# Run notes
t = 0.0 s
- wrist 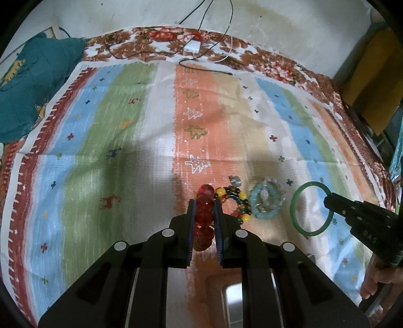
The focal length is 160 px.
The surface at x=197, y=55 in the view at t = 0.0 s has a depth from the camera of fifty-three centimetres.
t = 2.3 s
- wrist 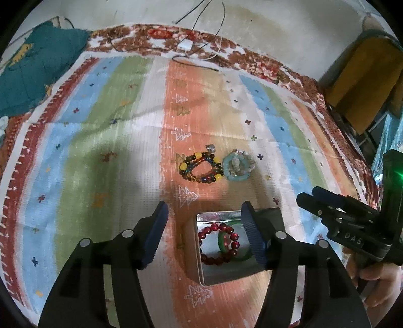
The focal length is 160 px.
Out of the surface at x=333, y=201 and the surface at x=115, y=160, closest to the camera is the surface at x=333, y=201.
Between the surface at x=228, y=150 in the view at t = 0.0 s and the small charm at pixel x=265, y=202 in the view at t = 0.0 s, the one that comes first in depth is the small charm at pixel x=265, y=202 in the view at t = 0.0 s.
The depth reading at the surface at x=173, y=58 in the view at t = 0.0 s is forty-eight centimetres.
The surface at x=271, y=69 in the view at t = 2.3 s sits seventy-six centimetres from the camera.
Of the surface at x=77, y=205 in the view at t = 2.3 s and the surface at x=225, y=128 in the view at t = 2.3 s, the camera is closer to the surface at x=77, y=205 in the view at t = 2.3 s.
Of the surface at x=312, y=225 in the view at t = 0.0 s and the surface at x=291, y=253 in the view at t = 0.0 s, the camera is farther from the surface at x=312, y=225 in the view at t = 0.0 s.
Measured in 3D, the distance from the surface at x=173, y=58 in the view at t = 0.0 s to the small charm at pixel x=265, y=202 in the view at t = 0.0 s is fifty-seven centimetres.
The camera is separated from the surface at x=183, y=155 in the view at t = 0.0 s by twenty-seven centimetres.
